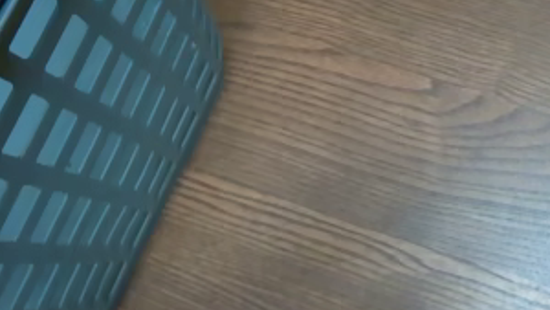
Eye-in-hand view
Need the closer of point [46, 105] and point [475, 166] to the camera. -> point [46, 105]
Give an estimate of the distance between point [299, 263] and point [154, 15]. In metres, please. -> 0.204
Tell me the distance between the camera and point [81, 237]. In metres, please. -> 0.350
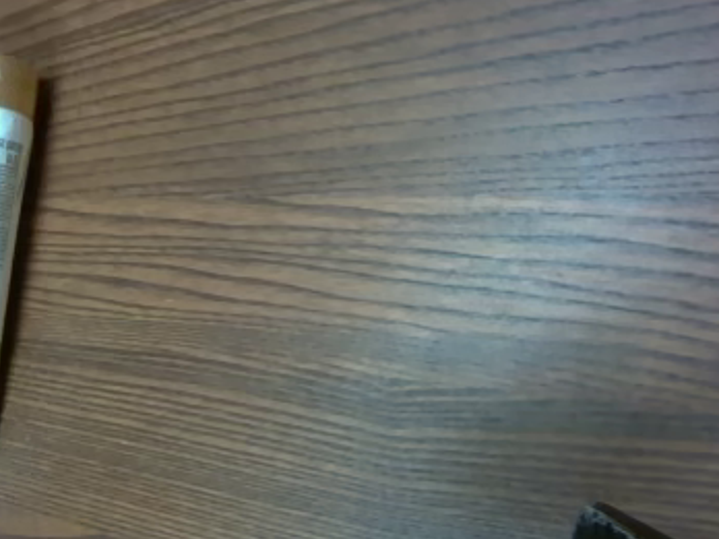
Need the closer of point [85, 38] and point [620, 399] to the camera. -> point [620, 399]
Give an estimate of the distance between point [339, 219] and point [85, 38]. In metres, please. -> 0.167
Tell me the distance between the camera and point [439, 447]. In metres, please. -> 0.267
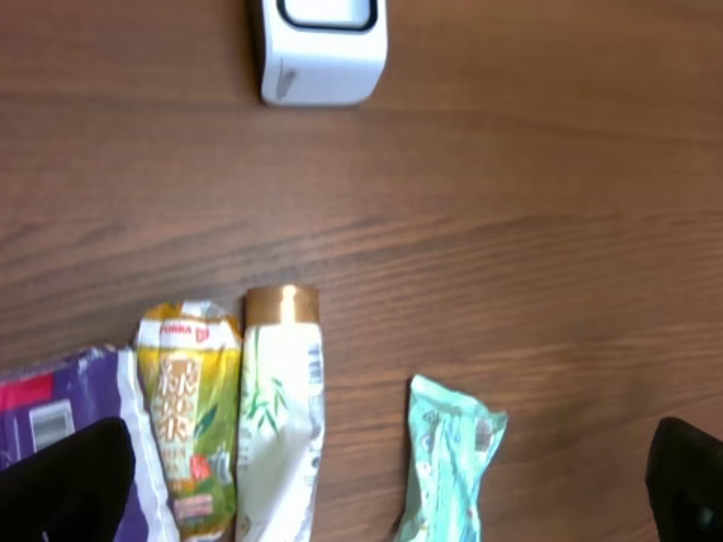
Need the closer of point [107, 172] and point [526, 471] to the camera. -> point [107, 172]
Give an estimate of the distance between point [524, 470] and point [603, 511]. In metres, please. -> 0.090
Tell me the distance between the camera and point [678, 258]. In metres, please. -> 0.501
